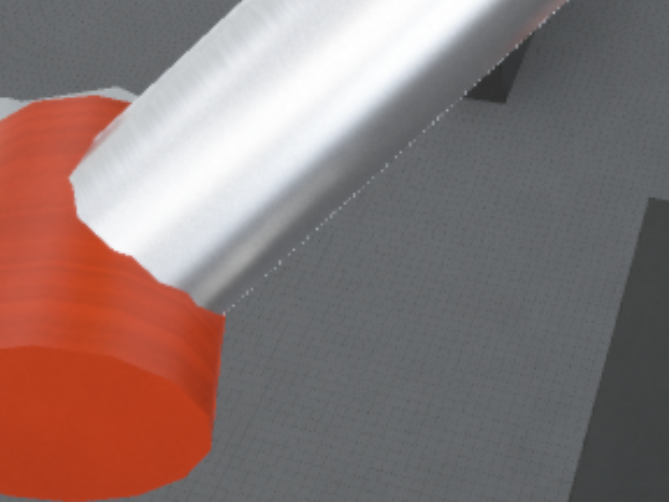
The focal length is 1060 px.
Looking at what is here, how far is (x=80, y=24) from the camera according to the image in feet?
6.042

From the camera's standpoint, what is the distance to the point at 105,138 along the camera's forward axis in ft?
0.789

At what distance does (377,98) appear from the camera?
222mm

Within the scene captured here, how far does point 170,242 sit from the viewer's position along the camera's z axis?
9.04 inches

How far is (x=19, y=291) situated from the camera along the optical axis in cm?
22.1

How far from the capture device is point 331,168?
0.229 meters

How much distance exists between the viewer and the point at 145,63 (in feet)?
5.728

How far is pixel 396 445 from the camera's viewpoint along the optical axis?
123.2 centimetres
